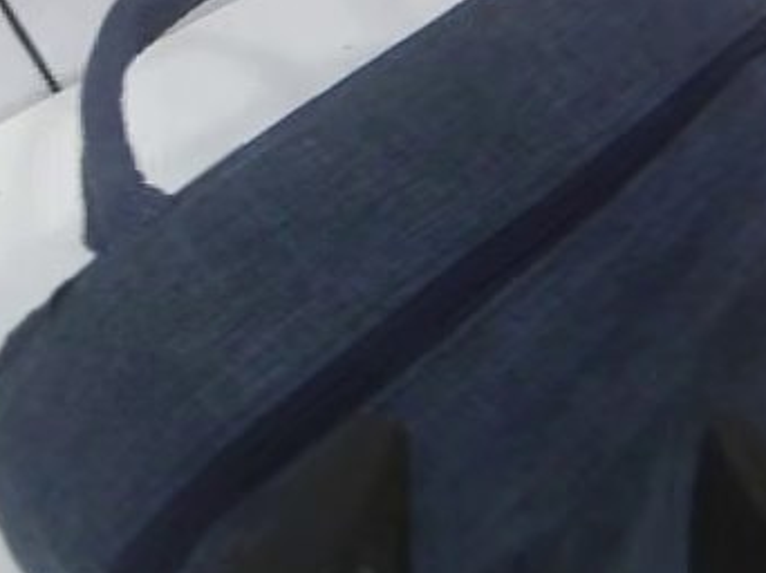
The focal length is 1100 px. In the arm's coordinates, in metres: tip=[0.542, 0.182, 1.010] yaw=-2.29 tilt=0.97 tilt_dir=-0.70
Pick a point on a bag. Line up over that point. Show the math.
Bag: at (489, 245)
Spot straight below the gripper: below the picture
Offset right in the picture ≈ -0.012 m
Offset up in the picture ≈ 0.065 m
Picture right, in the arm's axes = (cos(yaw), sin(yaw)) = (cos(-2.29), sin(-2.29)) = (-0.659, -0.752)
Picture up, in the arm's axes = (-sin(yaw), cos(yaw)) = (0.752, -0.659)
Move = offset right × picture right + offset up × picture up = -0.012 × (-0.659, -0.752) + 0.065 × (0.752, -0.659) = (0.057, -0.034) m
Goal = tip + move = (0.542, 0.182) + (0.057, -0.034) = (0.599, 0.148) m
Distance to move = √(0.057² + (-0.034)²) = 0.066 m
Already lined up (within 0.02 m)? 0.066 ≥ 0.02, so no
